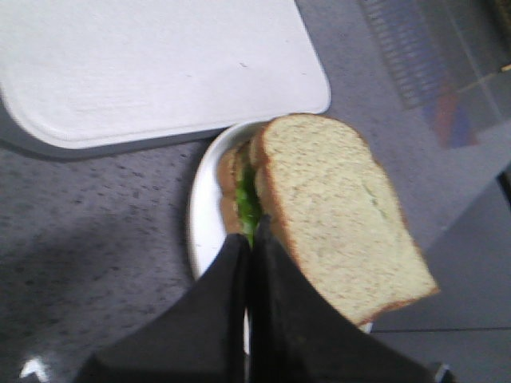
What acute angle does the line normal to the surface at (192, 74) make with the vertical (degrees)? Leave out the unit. 1
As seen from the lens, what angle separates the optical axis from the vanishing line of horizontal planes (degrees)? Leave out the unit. 45
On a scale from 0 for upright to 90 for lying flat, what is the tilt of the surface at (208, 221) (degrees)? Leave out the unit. 83
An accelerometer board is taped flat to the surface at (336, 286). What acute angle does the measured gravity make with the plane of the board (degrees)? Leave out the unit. 78
